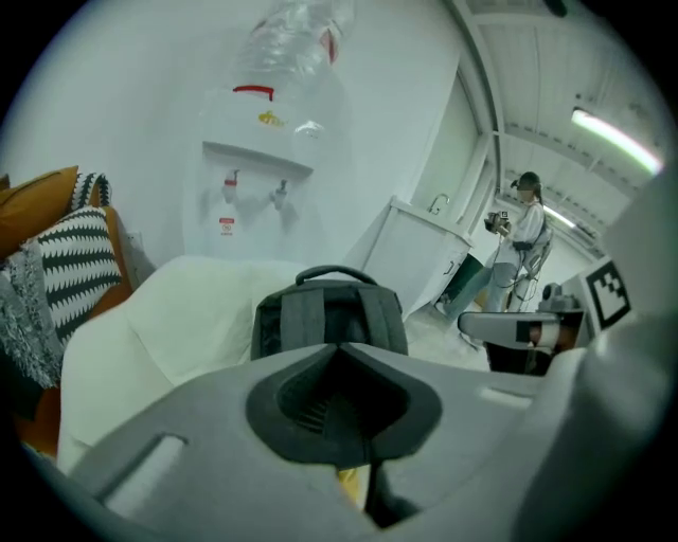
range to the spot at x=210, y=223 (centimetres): 30.0
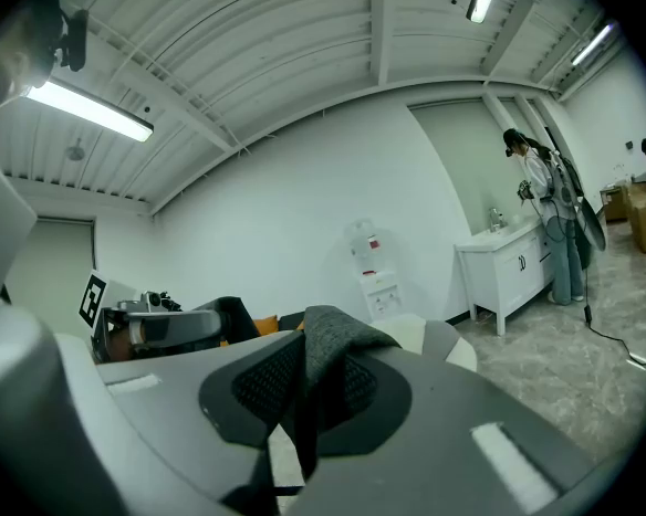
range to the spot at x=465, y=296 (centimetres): 142.8
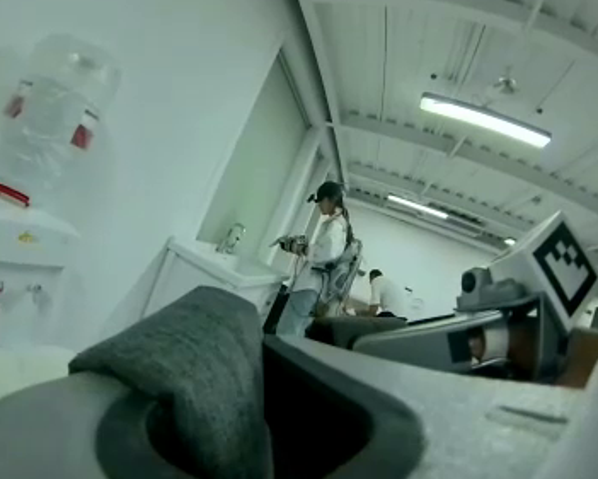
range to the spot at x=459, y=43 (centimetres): 152.6
